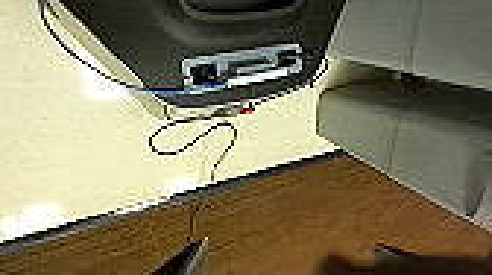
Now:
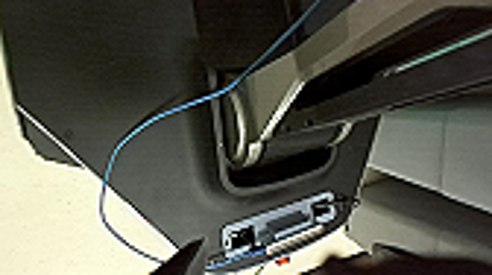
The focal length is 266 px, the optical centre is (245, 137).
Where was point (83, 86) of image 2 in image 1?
out of view
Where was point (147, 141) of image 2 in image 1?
out of view
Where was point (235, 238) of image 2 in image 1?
[196, 74]
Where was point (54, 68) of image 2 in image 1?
out of view
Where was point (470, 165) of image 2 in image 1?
[440, 36]
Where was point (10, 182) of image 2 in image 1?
out of view
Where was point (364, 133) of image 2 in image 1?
out of view
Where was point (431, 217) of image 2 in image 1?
[397, 103]
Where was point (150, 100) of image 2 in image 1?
out of view
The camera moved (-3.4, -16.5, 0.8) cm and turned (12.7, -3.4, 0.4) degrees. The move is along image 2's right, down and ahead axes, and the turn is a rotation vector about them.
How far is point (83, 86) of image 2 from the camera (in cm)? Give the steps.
Match in image 1: out of view, so can't triangulate
Estimated depth ≈ 33.0 cm
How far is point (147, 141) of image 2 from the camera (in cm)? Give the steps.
Match in image 1: out of view, so can't triangulate
Estimated depth ≈ 35.8 cm
